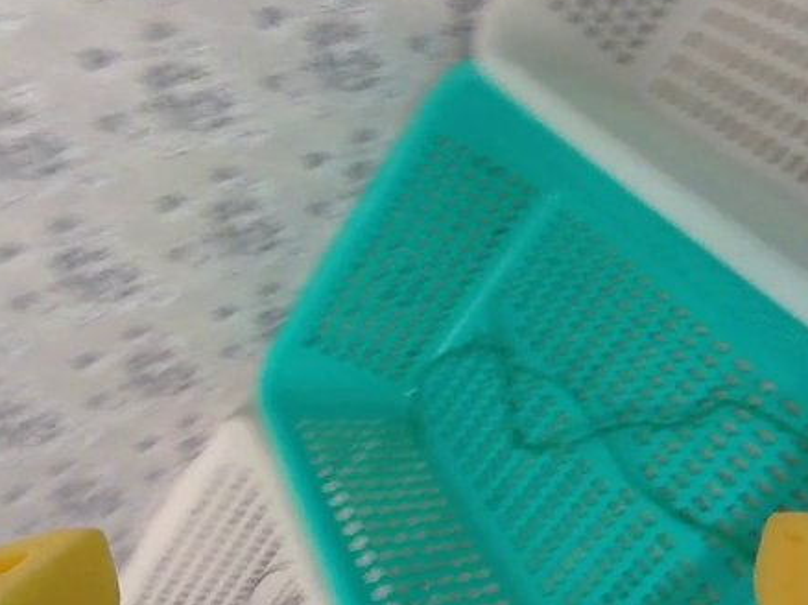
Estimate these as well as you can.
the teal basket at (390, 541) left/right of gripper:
Left
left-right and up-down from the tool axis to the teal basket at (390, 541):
Left 21 millimeters, down 232 millimeters
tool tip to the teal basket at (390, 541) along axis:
235 millimeters
